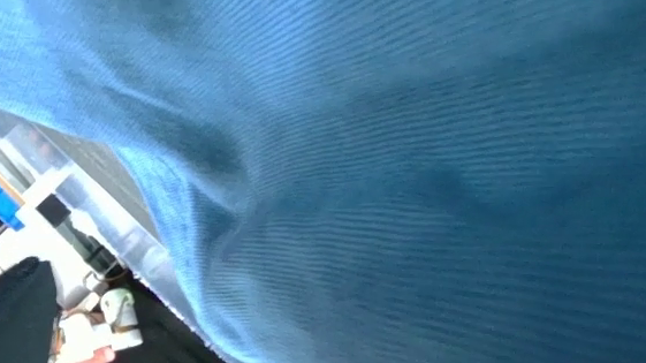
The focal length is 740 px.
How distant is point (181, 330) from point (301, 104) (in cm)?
89.9

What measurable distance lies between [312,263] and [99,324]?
33.57 inches

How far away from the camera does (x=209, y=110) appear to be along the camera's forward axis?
10.1 centimetres

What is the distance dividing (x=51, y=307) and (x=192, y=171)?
0.164 ft

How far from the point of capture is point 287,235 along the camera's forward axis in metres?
0.102

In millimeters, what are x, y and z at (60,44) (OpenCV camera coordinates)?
(-35, -18, 96)

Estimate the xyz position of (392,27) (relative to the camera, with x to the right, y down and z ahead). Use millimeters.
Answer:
(6, -14, 71)

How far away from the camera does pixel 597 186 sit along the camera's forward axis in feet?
0.223

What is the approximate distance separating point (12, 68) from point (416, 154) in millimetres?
59

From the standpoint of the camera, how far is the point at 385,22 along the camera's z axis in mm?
71

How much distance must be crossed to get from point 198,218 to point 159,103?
0.088ft

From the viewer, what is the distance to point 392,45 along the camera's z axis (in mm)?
73

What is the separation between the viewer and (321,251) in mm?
96

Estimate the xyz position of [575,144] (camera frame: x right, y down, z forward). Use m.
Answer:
(0.021, -0.003, 0.067)

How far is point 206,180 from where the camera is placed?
11.2cm

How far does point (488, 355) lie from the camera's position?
7.4 cm

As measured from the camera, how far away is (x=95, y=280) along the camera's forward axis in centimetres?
94.3
